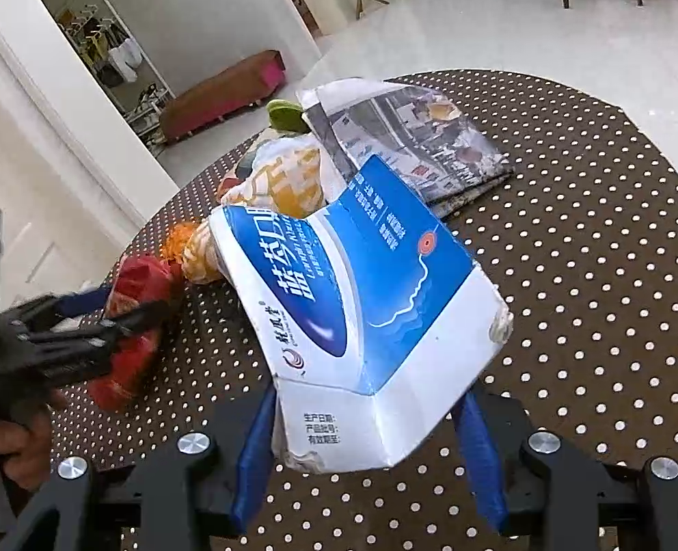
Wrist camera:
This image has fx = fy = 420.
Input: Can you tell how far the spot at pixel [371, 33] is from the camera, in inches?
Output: 121.1 in
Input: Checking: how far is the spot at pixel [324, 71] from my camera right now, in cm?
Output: 287.8 cm
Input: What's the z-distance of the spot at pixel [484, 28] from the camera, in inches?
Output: 86.4 in
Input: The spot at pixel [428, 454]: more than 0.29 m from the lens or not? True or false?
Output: False
